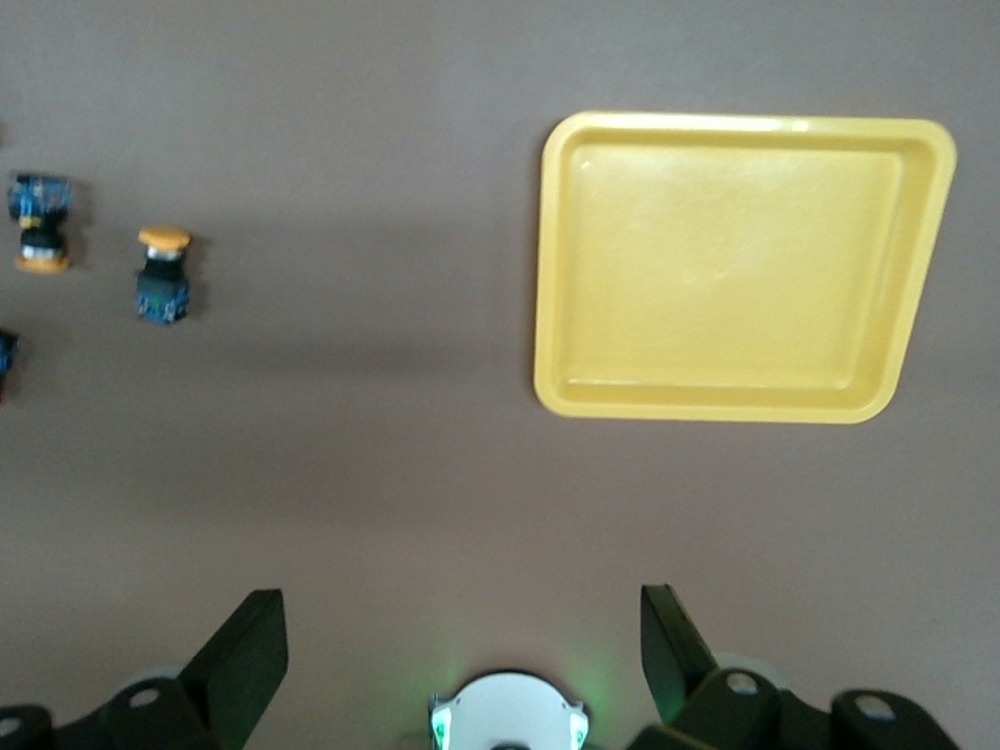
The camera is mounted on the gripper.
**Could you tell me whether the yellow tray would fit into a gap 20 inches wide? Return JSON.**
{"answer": true}

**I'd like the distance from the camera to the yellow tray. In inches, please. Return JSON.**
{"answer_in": 21.1}

